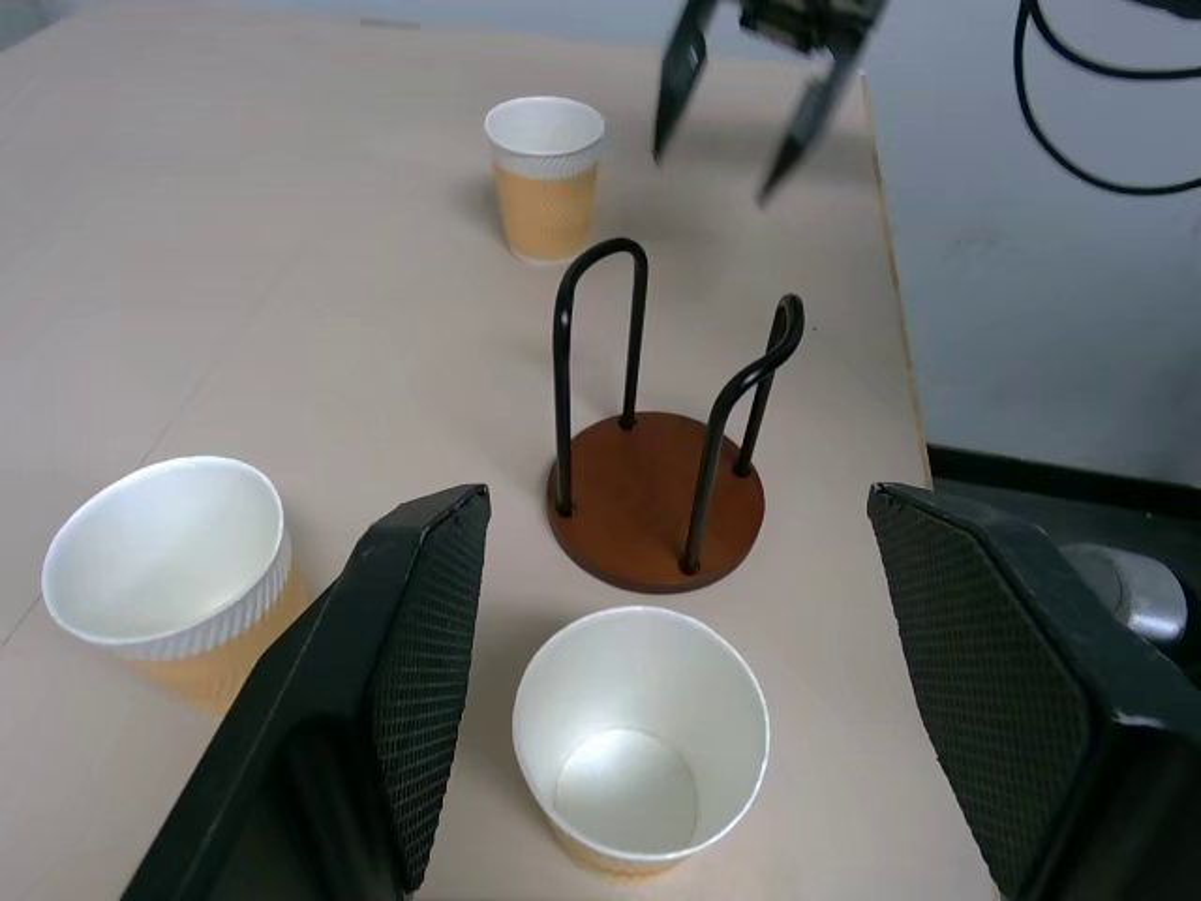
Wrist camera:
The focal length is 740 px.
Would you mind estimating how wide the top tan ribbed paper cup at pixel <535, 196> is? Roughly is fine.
About 0.06 metres, judging by the image.
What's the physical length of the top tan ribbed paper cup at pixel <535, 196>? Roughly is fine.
0.10 metres, roughly.
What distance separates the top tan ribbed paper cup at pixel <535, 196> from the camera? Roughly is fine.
Close to 0.44 metres.
